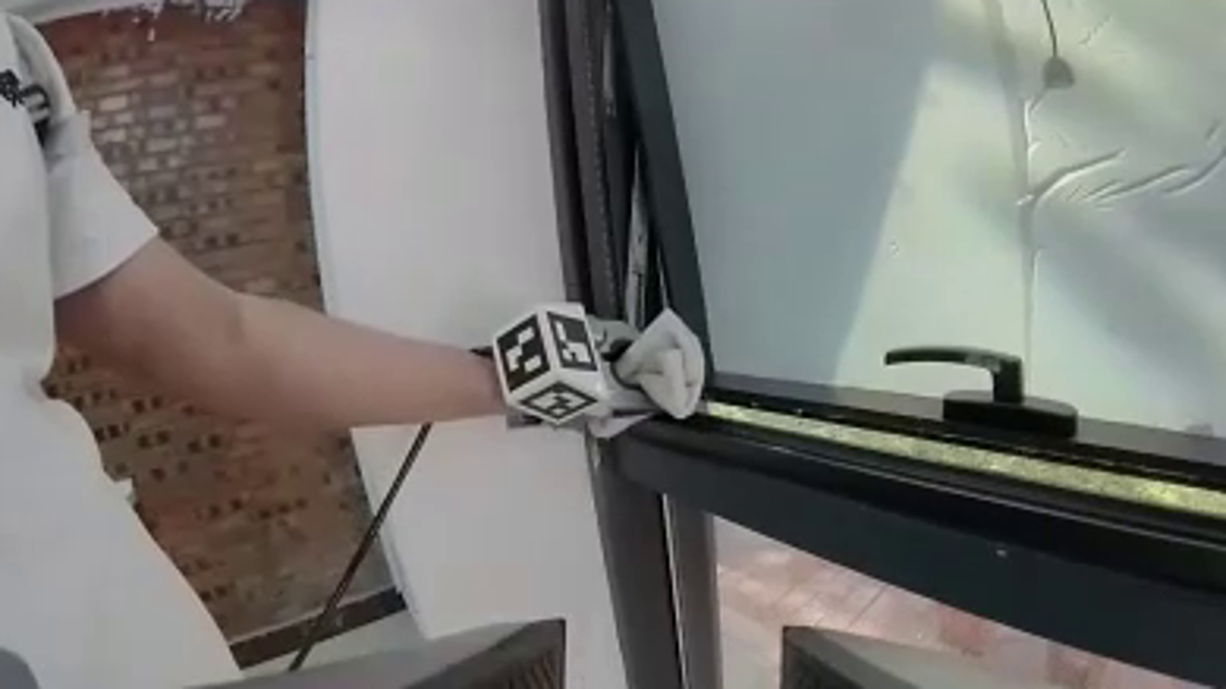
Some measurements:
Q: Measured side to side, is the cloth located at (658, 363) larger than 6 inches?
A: No
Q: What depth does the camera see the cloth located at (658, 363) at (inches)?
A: 18.2
